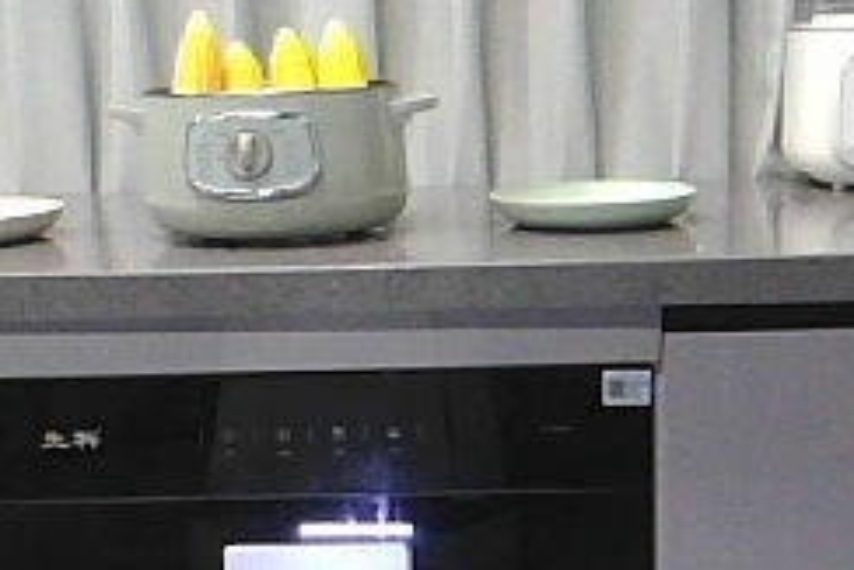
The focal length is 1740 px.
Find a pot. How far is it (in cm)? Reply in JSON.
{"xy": [236, 162], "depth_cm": 150.7}
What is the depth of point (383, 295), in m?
1.441
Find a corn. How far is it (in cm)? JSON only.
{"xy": [344, 71], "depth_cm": 164.9}
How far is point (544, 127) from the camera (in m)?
2.030
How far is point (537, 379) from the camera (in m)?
1.466
